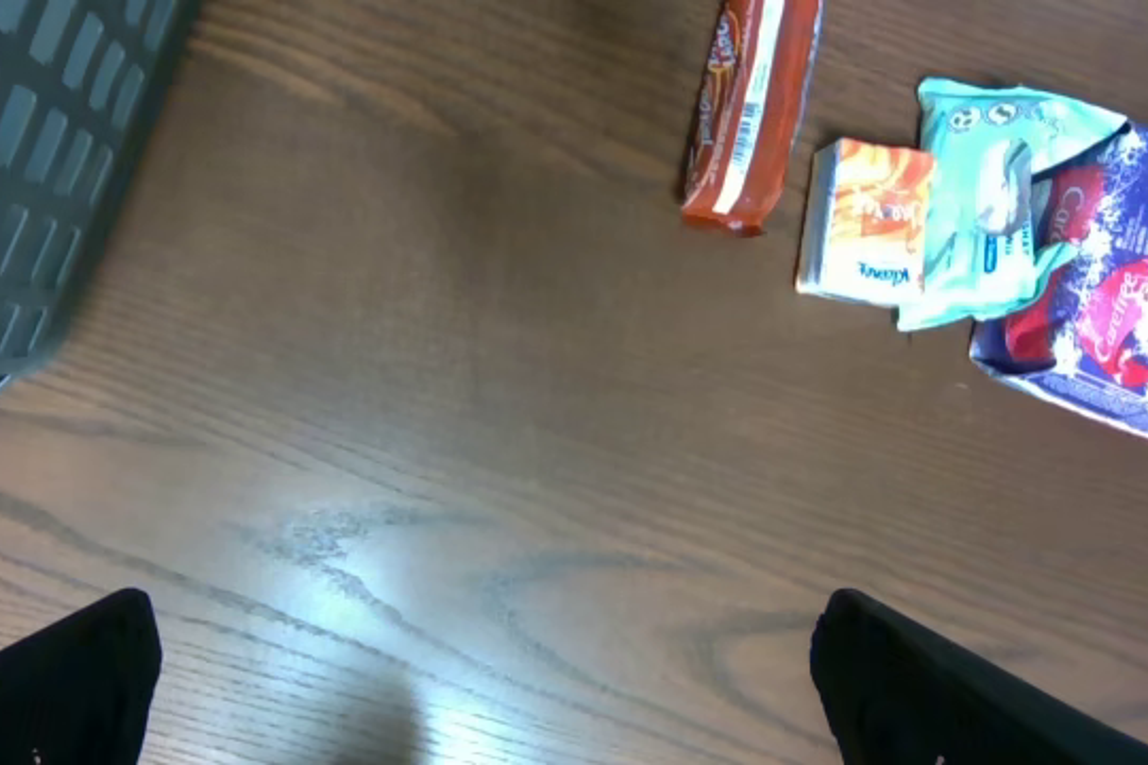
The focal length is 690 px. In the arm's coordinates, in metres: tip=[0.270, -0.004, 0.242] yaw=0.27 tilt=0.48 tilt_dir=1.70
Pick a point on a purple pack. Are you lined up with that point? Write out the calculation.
Purple pack: at (1070, 349)
Where the gripper would land: (445, 459)
Offset right in the image: about 0.287 m
Offset up in the image: about 0.056 m
Image right, in the arm's axes = (cos(yaw), sin(yaw)) = (cos(0.27), sin(0.27)) = (0.964, 0.267)
Image up, in the arm's axes = (-sin(yaw), cos(yaw)) = (-0.267, 0.964)
Move = offset right * image right + offset up * image up = 0.287 * (0.964, 0.267) + 0.056 * (-0.267, 0.964) = (0.262, 0.131) m
New position = tip + move = (0.270, -0.004) + (0.262, 0.131) = (0.532, 0.127) m
Distance to move = sqrt(0.262^2 + 0.131^2) = 0.293 m
Lined up (within 0.02 m)? 0.293 >= 0.02, so no
